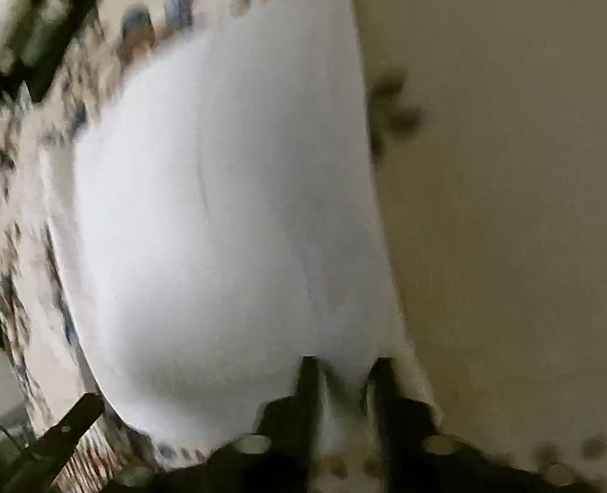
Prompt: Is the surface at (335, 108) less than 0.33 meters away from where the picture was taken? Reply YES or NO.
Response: YES.

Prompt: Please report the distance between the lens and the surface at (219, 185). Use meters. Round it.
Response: 0.18 meters.

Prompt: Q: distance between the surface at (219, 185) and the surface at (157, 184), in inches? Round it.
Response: 2 inches.

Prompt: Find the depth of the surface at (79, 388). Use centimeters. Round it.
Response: 33 centimeters.

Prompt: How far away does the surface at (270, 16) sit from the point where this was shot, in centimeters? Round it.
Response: 16 centimeters.

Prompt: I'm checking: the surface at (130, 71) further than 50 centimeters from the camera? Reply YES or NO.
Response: NO.

